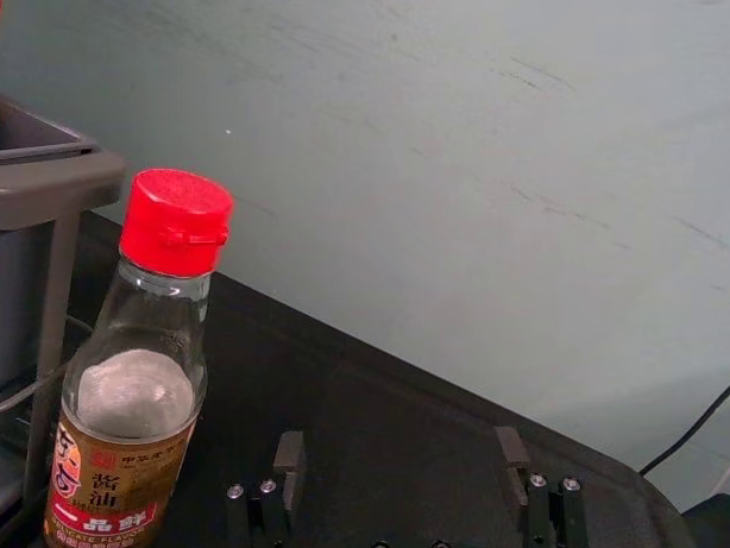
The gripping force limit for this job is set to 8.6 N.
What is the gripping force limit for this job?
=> 8.6 N
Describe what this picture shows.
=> A glass bottle with a label stands on a black surface beside a grey plastic container, with a pale wall behind and gripper fingers at the bottom edge.
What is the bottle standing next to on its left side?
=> It is next to a grey plastic container or bin.
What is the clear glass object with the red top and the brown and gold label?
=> It is a bottle of soy sauce.
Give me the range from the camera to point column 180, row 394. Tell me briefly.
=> The camera sees point column 180, row 394 at a depth of 0.163 metres.
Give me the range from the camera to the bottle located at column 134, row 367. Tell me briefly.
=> Measured from the camera, the bottle located at column 134, row 367 is 0.152 metres away.
